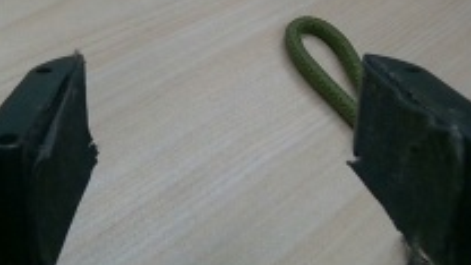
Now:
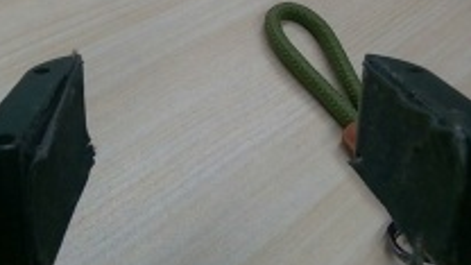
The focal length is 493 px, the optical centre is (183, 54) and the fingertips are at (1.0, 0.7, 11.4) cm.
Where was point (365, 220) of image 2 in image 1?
[385, 228]
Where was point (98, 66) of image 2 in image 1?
[126, 79]
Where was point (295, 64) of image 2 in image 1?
[315, 77]
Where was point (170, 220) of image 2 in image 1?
[198, 227]
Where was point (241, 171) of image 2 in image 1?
[264, 180]
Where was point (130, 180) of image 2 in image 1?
[159, 187]
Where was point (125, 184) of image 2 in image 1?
[154, 192]
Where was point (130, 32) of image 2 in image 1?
[155, 46]
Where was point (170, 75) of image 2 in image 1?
[195, 87]
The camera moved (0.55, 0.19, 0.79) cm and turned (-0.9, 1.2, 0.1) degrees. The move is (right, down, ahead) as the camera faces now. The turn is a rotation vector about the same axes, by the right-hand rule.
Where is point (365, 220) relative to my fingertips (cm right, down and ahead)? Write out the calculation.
In image 1: (385, 228)
Lens distortion: small
Without the rotation = (385, 228) rotated by (0.9, -1.2, -0.1) degrees = (372, 218)
Parallax in x = 372 - 365 = 7 px, too small to triangulate
Depth ≈ 16.7 cm
Right of the camera = (x - centre x) * depth / focal length = (365 - 183) * 16.7 / 493 = 6.2 cm
Down from the camera = (y - centre y) * depth / focal length = (220 - 54) * 16.7 / 493 = 5.6 cm
From the fingertips = (right, down, depth) - fingertips = (6.2, 5.6, 16.7) - (1.0, 0.7, 11.4) = (5.2, 4.9, 5.3) cm
Is that point where the fingertips would close? no
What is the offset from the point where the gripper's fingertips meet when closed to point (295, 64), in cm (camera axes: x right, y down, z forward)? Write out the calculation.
In image 1: (315, 77)
Lens distortion: small
Without the rotation = (315, 77) rotated by (0.9, -1.2, -0.1) degrees = (304, 69)
Parallax in x = 304 - 295 = 9 px, too small to triangulate
Depth ≈ 20.0 cm
Right of the camera = (x - centre x) * depth / focal length = (295 - 183) * 20.0 / 493 = 4.5 cm
Down from the camera = (y - centre y) * depth / focal length = (64 - 54) * 20.0 / 493 = 0.4 cm
From the fingertips = (right, down, depth) - fingertips = (4.5, 0.4, 20.0) - (1.0, 0.7, 11.4) = (3.5, -0.3, 8.6) cm
Is that point where the fingertips would close? no
